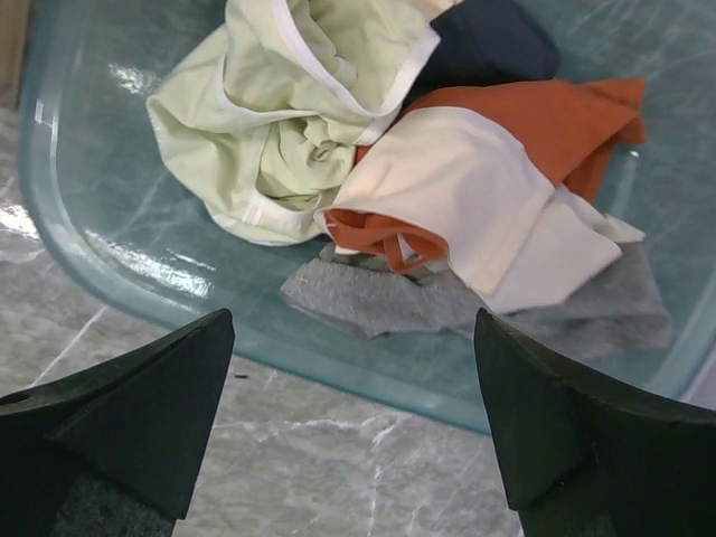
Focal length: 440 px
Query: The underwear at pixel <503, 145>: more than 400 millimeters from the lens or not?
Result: no
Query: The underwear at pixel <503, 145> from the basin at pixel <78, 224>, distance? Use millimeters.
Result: Best guess: 279 millimeters.
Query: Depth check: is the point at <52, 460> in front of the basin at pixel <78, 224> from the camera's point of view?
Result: yes
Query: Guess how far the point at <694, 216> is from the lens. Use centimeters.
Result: 30.6 centimeters.
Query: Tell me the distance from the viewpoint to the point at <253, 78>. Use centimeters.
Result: I'd estimate 20.8 centimeters.
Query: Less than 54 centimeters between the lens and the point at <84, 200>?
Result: yes
